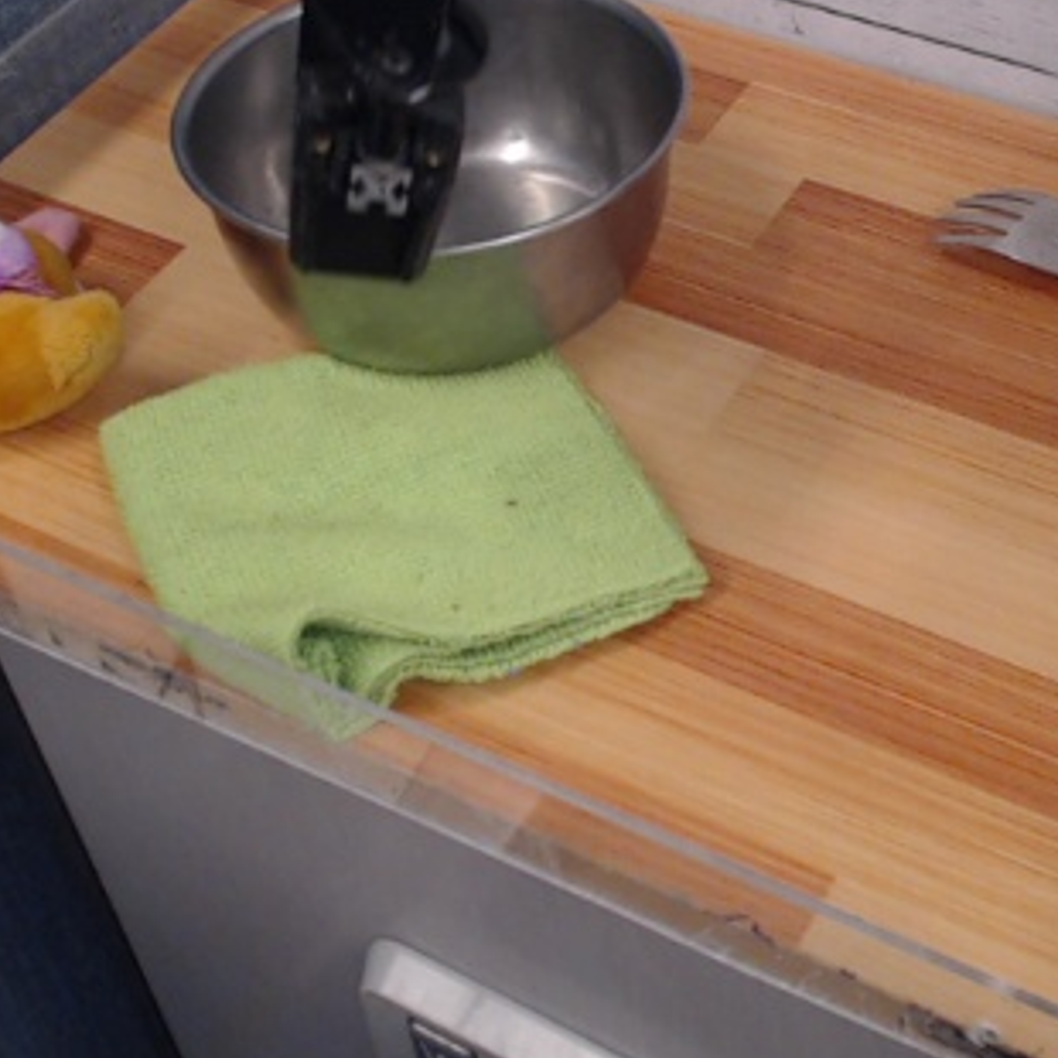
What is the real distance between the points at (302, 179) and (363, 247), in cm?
3.0
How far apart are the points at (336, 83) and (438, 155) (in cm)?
2.2
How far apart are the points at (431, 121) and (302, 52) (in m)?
0.085
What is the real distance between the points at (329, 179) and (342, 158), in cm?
0.5
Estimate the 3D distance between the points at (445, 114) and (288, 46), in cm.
8.4
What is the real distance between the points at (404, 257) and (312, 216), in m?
0.021
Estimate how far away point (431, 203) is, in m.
0.375
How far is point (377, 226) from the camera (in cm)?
39.0
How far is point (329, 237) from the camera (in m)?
0.390
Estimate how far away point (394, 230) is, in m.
0.391
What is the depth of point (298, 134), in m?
0.360
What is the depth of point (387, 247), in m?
0.394
